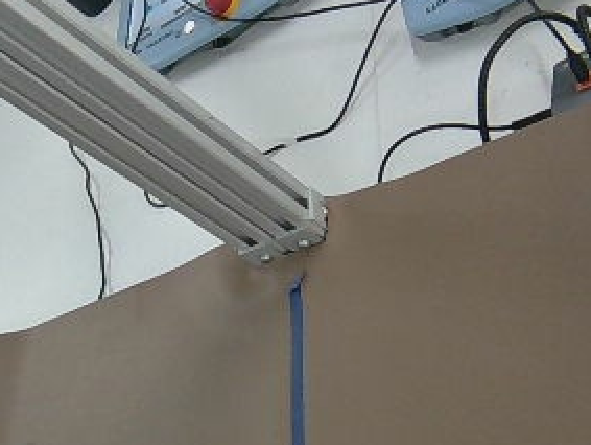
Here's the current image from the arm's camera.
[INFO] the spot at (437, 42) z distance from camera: 84 centimeters
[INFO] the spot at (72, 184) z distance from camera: 111 centimeters
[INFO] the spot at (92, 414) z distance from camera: 74 centimeters
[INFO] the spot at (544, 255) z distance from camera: 57 centimeters
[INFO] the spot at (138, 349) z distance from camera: 74 centimeters
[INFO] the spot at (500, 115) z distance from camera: 76 centimeters
